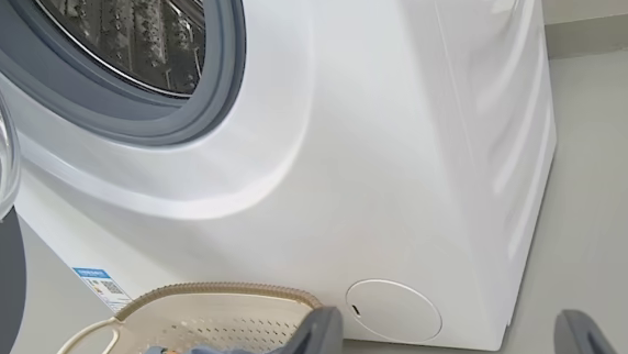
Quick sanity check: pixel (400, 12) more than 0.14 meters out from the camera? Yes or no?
yes
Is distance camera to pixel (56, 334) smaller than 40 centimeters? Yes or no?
no
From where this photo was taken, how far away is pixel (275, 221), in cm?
Looks like 54.0 centimeters.
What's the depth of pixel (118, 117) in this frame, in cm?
Pixel (118, 117) sits about 57.8 centimeters away.
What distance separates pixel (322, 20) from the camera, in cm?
Estimated at 37.9 centimeters.
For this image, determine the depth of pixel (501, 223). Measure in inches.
Approximately 20.8 inches.
